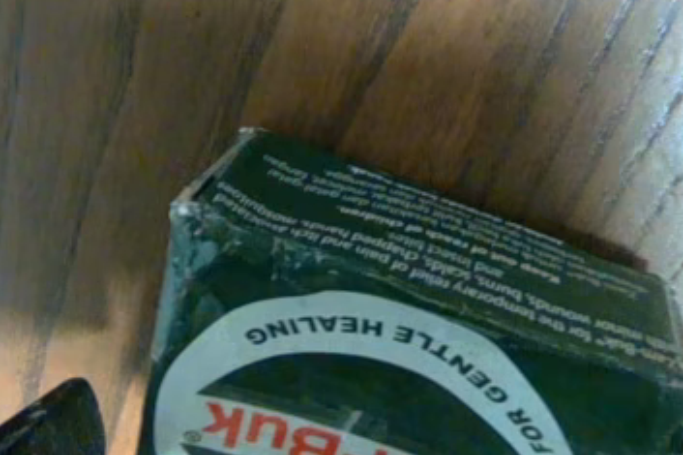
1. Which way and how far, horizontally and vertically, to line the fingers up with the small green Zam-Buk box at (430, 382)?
right: 0.010 m and up: 0.019 m
